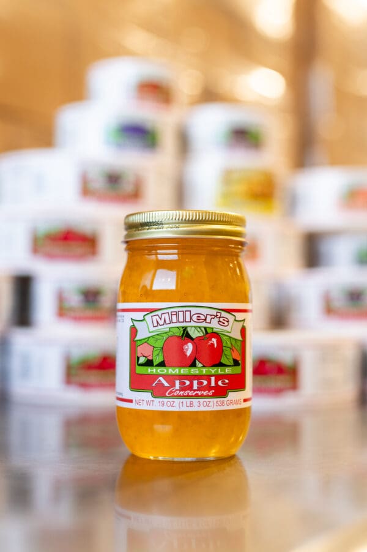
Quick one: depth of the jar of apple jelly @ (184, 335) (cm)? Answer: 61.0 centimetres
Estimate the distance between the camera and the jar label @ (183, 355). (Unit: cm) Answer: 61.3 centimetres
Looking at this photo, what's the depth of the gold metal lid @ (185, 224) (cm)? Answer: 62.2 centimetres
Give me the range from the camera to pixel (245, 390). (Unit: cm) Answer: 63.5 centimetres
Please report the distance between the lens and pixel (219, 265). (Unit: cm) Answer: 63.0 centimetres
How much distance separates the camera from pixel (232, 421) (cm)? Answer: 62.8 centimetres
Range to pixel (132, 380) (cm)? Answer: 62.6 centimetres
